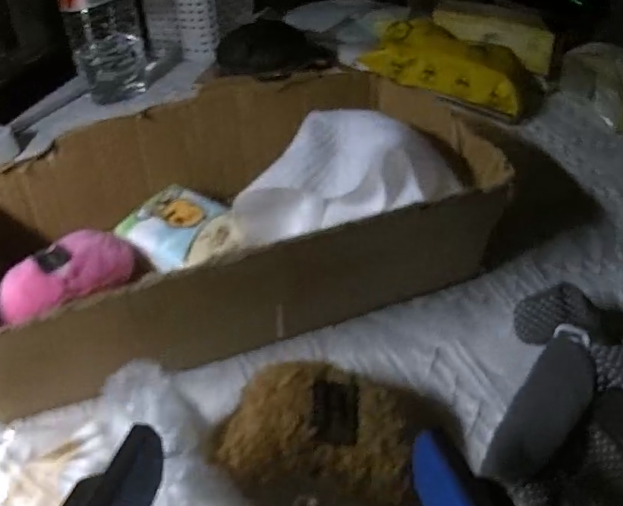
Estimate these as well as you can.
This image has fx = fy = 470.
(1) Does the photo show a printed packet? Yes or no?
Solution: yes
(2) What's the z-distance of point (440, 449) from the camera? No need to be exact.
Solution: 10 centimeters or so.
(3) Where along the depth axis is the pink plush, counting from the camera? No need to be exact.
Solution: Estimated at 19 centimeters.
